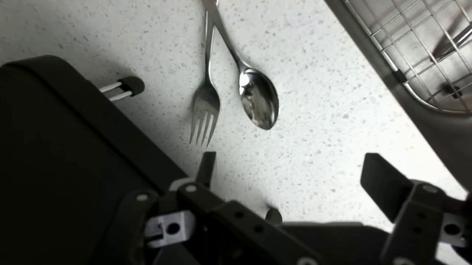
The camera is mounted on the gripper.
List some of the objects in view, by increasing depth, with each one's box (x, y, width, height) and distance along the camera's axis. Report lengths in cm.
silver spoon: [201, 0, 78, 130]; 22.4 cm
silver fork: [190, 12, 30, 135]; 25.0 cm
metal wire sink rack: [344, 0, 128, 115]; 37.3 cm
stainless steel sink: [326, 0, 146, 191]; 37.7 cm

